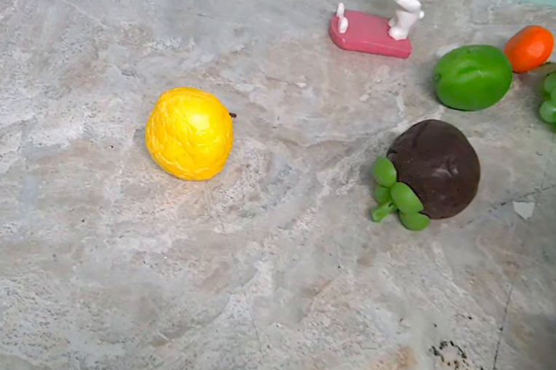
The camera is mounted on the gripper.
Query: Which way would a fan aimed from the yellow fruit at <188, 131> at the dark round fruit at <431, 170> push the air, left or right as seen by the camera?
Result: Right
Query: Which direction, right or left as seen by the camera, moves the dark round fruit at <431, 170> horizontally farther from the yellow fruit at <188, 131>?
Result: Right
